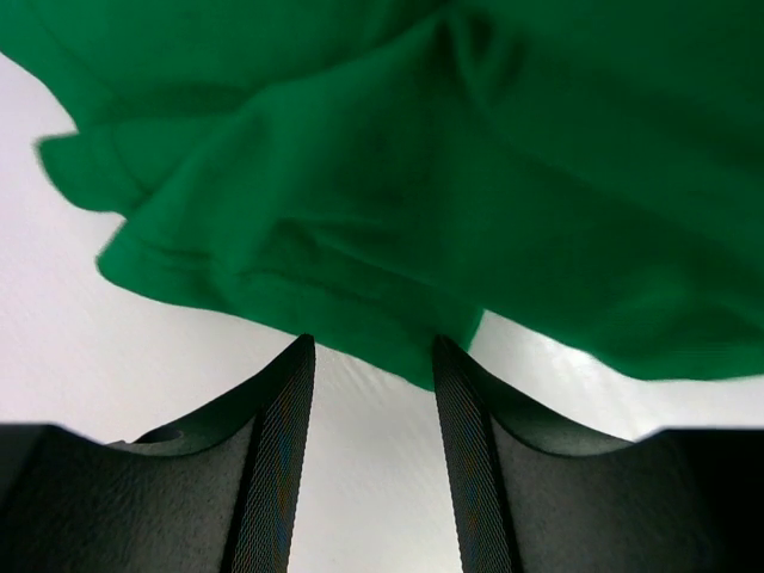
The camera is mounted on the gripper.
1. How far past the fingertips, in the pointing direction, is the green t-shirt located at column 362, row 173 (cm)? A rough figure will do. Just the number.
3
